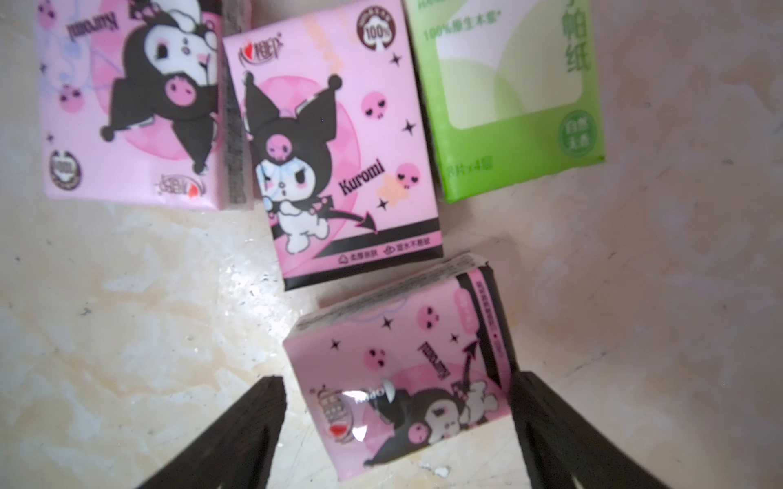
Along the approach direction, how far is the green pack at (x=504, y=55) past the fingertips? 3.1 cm
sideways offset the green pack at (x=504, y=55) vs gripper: 3.1 cm to the right
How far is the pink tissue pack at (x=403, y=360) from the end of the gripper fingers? 1.7 cm
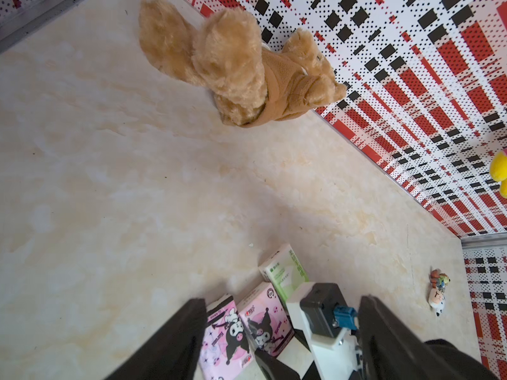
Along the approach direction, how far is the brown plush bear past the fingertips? 24.3 cm
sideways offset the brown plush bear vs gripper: 1.8 cm to the left
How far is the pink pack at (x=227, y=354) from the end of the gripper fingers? 18.9 cm
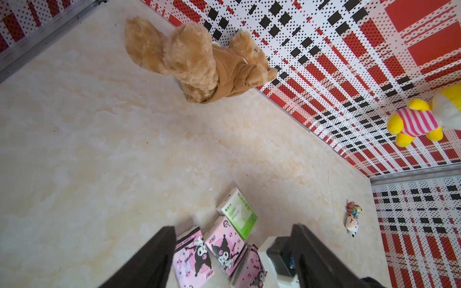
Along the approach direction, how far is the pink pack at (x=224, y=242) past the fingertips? 11.4 cm
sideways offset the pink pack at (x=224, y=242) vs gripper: 1.3 cm to the left
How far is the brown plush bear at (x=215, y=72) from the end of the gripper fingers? 24.7 cm
